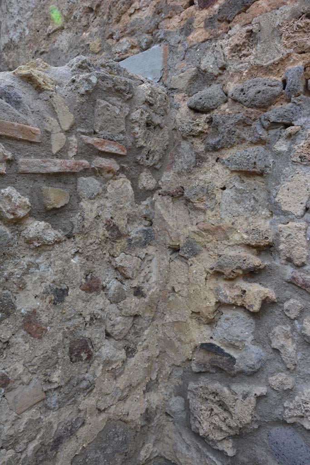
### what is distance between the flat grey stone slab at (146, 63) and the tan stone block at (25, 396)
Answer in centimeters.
Approximately 130.2cm.

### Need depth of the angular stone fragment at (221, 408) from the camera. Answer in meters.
Approximately 1.321m.

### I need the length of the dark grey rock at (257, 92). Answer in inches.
Approximately 7.2in.

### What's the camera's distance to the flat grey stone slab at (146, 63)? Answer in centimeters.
Approximately 165.3cm.

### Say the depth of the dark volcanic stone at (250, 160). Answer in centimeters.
Approximately 136.4cm.

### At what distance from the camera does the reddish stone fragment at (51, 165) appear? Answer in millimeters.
Approximately 1242mm.

